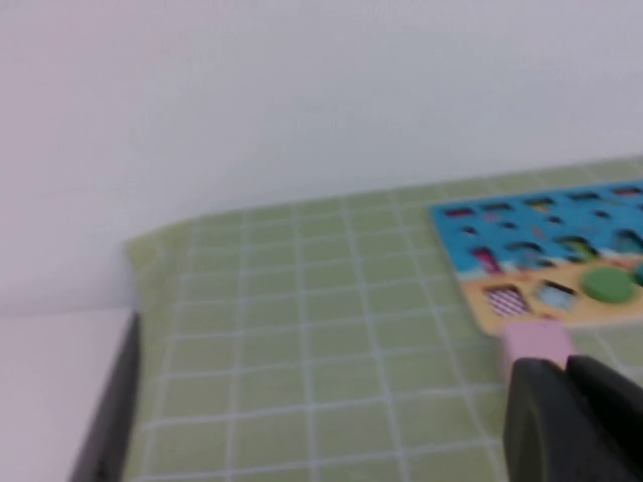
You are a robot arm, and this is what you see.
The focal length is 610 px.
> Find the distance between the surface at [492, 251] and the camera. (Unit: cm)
48.1 centimetres from the camera.
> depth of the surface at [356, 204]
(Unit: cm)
Looks like 61.6 centimetres.
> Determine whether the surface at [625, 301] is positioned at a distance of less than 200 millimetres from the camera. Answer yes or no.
no
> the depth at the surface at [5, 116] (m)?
The camera is 0.530 metres from the surface at [5, 116].
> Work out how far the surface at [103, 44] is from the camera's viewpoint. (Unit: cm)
I'd estimate 51.3 centimetres.
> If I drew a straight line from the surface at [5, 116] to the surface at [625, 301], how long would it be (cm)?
Roughly 51.1 centimetres.
